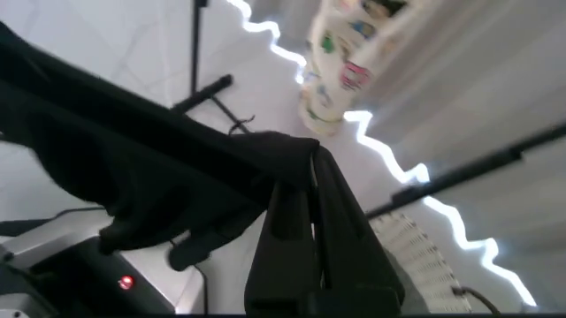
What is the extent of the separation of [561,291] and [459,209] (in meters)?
0.458

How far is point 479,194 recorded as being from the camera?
3.467 ft

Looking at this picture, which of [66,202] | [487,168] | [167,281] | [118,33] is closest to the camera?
[487,168]

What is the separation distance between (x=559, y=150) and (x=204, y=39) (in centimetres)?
130.6

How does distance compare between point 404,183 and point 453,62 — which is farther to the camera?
point 404,183

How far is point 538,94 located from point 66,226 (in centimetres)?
124.2

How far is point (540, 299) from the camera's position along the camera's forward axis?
1.151m

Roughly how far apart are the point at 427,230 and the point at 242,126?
888mm

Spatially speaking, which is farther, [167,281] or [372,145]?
[372,145]

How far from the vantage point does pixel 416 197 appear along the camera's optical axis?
1.999ft

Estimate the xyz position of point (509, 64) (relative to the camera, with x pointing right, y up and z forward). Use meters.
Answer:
(0.630, 0.256, 0.770)

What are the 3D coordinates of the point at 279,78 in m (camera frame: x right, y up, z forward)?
(-0.008, 0.350, 1.262)

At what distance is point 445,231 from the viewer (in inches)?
47.78

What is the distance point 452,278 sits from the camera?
26.16 inches

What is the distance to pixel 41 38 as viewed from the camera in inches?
40.24

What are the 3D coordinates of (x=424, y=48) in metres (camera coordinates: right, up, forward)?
(0.466, 0.352, 0.912)

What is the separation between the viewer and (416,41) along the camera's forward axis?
924 mm

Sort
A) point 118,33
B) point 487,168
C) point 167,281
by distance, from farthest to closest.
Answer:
1. point 118,33
2. point 167,281
3. point 487,168

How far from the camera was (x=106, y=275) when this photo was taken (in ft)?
1.997

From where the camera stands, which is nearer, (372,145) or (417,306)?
(417,306)

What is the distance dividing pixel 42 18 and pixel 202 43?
58.0 cm

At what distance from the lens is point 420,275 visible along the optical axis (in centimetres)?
74.9

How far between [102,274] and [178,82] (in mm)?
747
